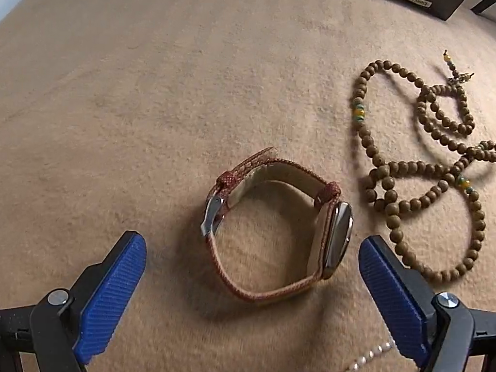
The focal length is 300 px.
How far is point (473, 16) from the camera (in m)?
0.27
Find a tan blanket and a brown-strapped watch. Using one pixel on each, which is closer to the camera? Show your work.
Tan blanket: pixel (157, 59), depth ~ 17.6 cm
Brown-strapped watch: pixel (335, 214), depth ~ 10.8 cm
Depths: 10.8 < 17.6
Closer to the camera: brown-strapped watch
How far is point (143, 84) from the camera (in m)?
0.16
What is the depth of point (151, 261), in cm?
11.5
